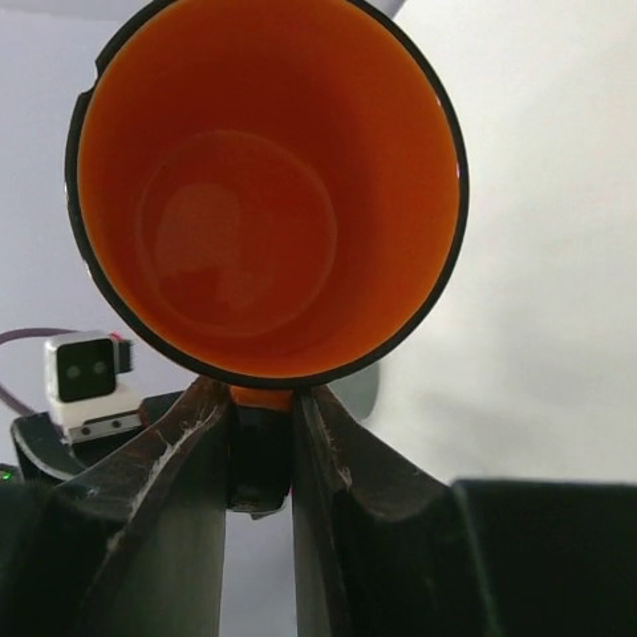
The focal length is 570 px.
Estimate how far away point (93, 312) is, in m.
0.784
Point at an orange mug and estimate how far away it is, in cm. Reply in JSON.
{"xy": [266, 165], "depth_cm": 15.6}
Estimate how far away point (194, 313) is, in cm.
15.8
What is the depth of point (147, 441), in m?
0.095
